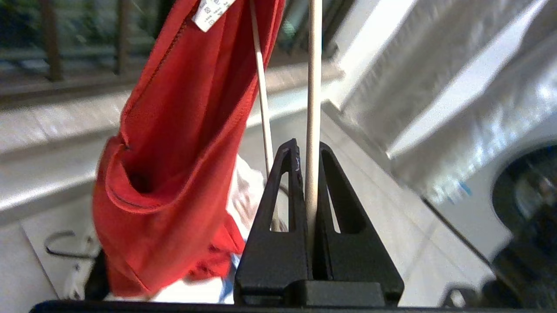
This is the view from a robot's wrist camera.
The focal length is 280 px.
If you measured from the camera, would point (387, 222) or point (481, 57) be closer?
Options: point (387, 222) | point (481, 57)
point (481, 57)

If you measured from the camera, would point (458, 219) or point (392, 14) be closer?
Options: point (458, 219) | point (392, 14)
point (392, 14)

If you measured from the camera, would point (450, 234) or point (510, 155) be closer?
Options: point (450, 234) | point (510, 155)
point (510, 155)

